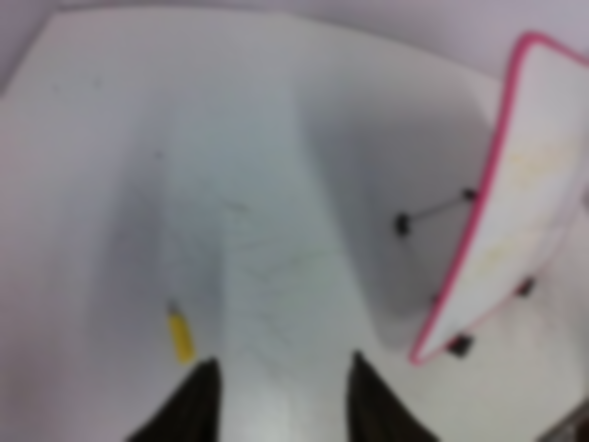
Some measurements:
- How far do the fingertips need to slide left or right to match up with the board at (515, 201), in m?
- Right: 0.154 m
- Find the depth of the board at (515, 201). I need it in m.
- Around 0.173 m
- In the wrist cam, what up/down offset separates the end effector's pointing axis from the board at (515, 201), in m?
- Up: 0.021 m
